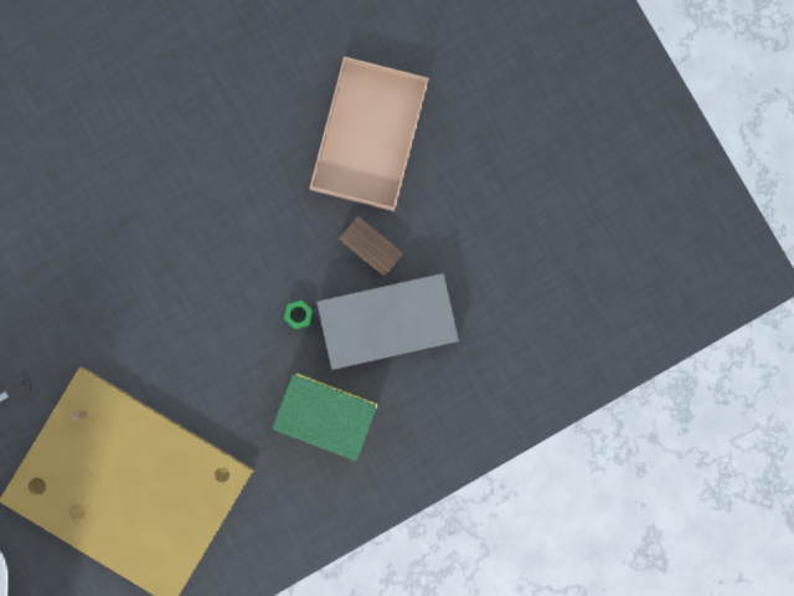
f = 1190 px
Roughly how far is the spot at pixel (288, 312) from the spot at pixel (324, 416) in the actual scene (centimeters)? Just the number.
11.1
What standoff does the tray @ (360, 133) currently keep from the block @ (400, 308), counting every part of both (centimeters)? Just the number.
7.3
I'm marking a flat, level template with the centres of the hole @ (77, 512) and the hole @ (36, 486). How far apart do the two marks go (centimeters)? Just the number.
4.8
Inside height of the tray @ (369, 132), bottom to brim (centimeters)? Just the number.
1.5
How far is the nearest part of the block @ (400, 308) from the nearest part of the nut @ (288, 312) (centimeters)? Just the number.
0.7
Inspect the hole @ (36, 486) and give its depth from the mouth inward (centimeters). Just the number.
1.2
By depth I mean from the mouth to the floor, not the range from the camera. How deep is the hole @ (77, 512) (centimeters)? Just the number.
0.4
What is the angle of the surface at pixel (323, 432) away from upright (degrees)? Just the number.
90
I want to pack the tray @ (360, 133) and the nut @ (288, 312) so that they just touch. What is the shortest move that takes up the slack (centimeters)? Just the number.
11.1
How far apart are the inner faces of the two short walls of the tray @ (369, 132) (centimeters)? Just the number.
13.3
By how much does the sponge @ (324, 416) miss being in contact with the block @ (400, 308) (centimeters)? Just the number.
1.7
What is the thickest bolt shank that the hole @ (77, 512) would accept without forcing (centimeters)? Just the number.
1.5
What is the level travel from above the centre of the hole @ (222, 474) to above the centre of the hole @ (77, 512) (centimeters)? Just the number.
14.8
